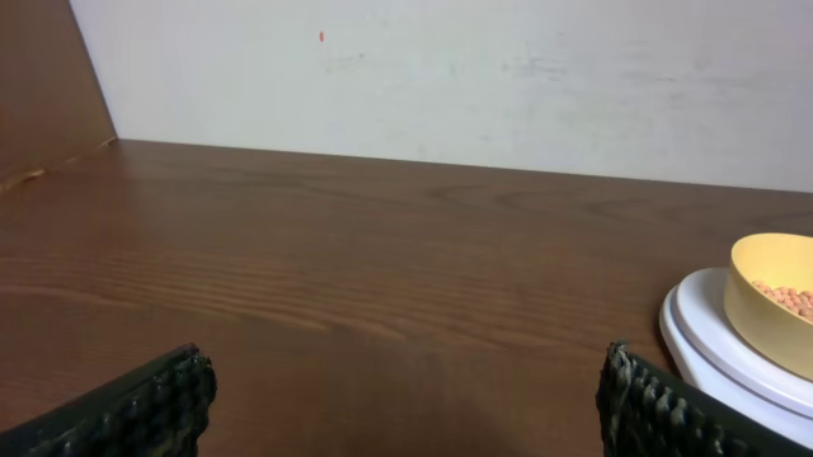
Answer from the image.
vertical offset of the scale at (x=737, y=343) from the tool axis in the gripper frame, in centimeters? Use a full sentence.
The up/down offset of the scale at (x=737, y=343) from the tool axis, in the gripper's own frame, is 11.9 cm down.
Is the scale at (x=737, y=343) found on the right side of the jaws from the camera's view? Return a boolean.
True
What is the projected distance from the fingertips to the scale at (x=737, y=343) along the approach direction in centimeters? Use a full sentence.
The approach-axis offset between the TCP and the scale at (x=737, y=343) is 14.3 cm.
